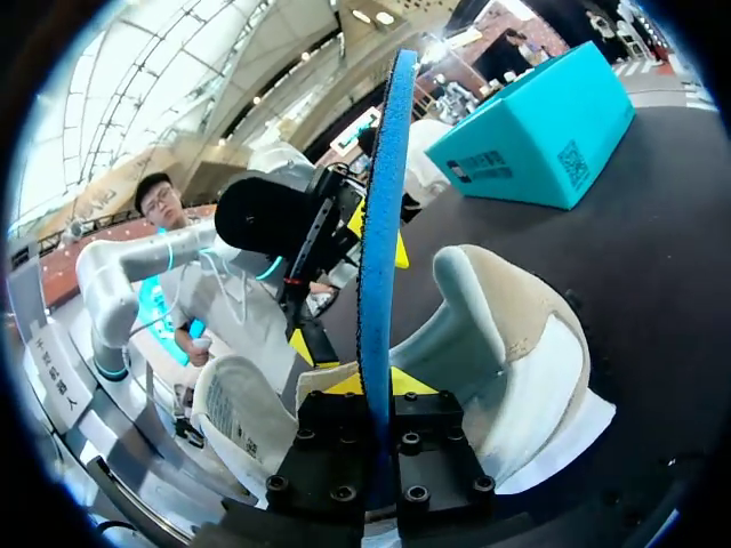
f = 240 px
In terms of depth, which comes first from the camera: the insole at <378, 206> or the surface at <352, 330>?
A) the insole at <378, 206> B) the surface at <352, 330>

A

